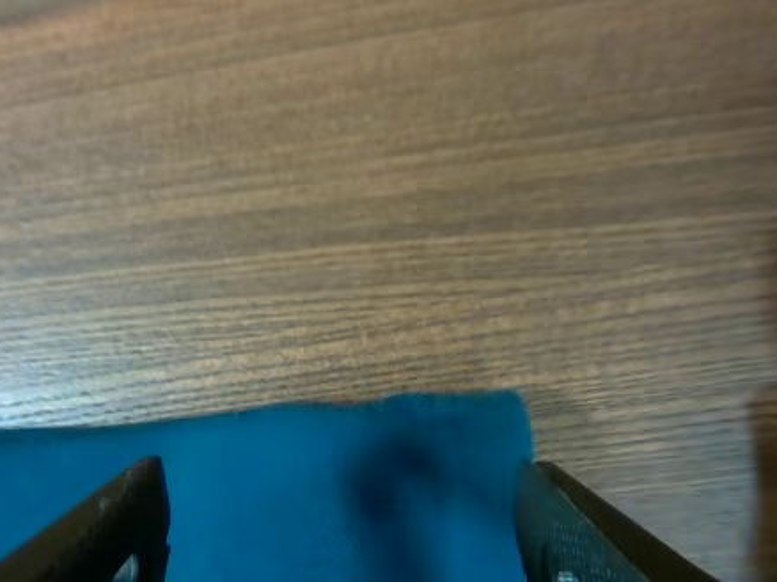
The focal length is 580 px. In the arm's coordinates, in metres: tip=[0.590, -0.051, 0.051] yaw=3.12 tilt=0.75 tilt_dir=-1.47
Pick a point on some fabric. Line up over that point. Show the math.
Fabric: pixel (337, 499)
Where the gripper would land: (378, 477)
Offset right in the picture ≈ -0.011 m
Offset up in the picture ≈ -0.006 m
Picture right, in the arm's axes = (cos(yaw), sin(yaw)) = (cos(3.12), sin(3.12)) = (-1.000, 0.022)
Picture up, in the arm's axes = (-sin(yaw), cos(yaw)) = (-0.022, -1.000)
Move = offset right * picture right + offset up * picture up = -0.011 * (-1.000, 0.022) + (-0.006) * (-0.022, -1.000) = (0.011, 0.006) m
Goal = tip + move = (0.590, -0.051) + (0.011, 0.006) = (0.601, -0.045) m
Distance to move = sqrt(0.011^2 + 0.006^2) = 0.013 m
Lined up before moving (within 0.02 m)? 0.013 < 0.02, so yes
